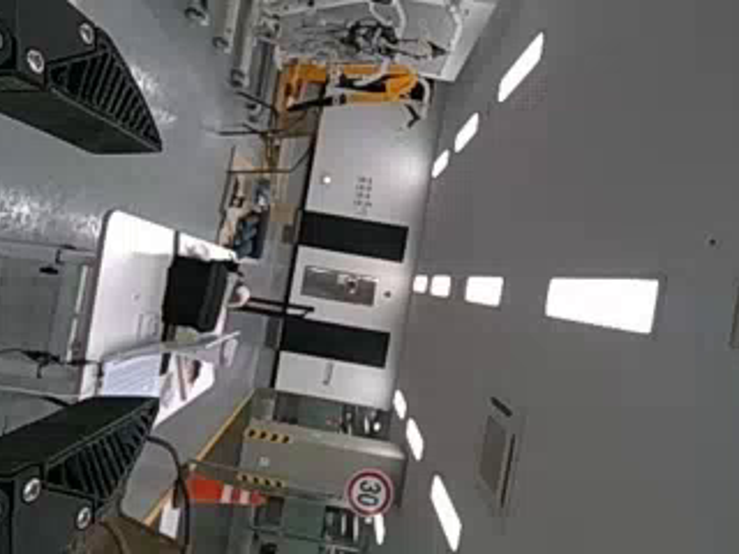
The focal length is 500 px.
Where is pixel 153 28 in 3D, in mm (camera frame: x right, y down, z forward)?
(-1129, -1301, 2521)

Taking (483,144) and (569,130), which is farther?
(483,144)

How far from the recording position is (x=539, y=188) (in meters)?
4.41

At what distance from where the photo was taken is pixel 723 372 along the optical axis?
199.9cm

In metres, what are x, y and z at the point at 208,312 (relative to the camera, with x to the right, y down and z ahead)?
(-0.463, 0.103, 1.412)

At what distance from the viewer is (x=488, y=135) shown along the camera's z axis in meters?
6.53

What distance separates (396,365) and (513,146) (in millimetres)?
6012

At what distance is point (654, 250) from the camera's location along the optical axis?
2.58 metres

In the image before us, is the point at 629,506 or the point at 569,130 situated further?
the point at 569,130

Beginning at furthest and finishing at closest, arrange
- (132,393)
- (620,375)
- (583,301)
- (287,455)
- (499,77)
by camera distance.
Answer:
(287,455), (499,77), (583,301), (620,375), (132,393)

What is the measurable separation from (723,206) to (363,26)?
2.69 metres

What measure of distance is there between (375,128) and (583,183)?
23.198ft

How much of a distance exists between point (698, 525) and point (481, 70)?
22.633 feet

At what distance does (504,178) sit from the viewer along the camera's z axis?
544.2 cm

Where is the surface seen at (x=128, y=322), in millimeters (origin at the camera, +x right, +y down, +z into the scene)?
(-586, 110, 1175)

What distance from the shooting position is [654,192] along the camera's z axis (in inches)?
105.27

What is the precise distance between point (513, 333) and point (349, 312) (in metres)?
6.13

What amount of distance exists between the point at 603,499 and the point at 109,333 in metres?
2.59

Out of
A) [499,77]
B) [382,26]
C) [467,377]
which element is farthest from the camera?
[499,77]

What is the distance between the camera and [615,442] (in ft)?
8.62

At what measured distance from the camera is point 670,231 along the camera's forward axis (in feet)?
8.15

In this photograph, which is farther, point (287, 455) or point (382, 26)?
point (287, 455)

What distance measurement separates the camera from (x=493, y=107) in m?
6.53
